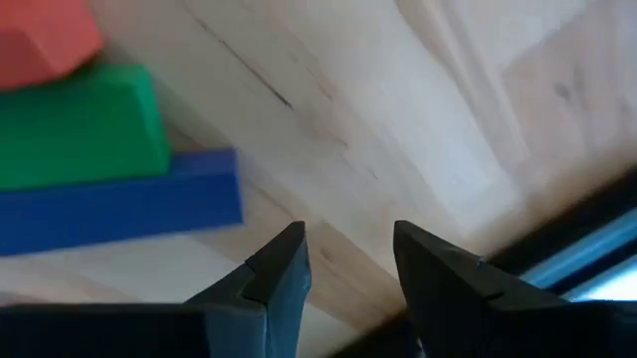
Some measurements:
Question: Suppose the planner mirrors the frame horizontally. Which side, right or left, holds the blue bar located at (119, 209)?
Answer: right

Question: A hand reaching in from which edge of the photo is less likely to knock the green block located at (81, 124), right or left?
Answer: right

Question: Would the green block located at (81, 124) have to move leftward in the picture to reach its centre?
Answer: no

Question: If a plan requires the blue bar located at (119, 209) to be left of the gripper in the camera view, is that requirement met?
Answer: yes

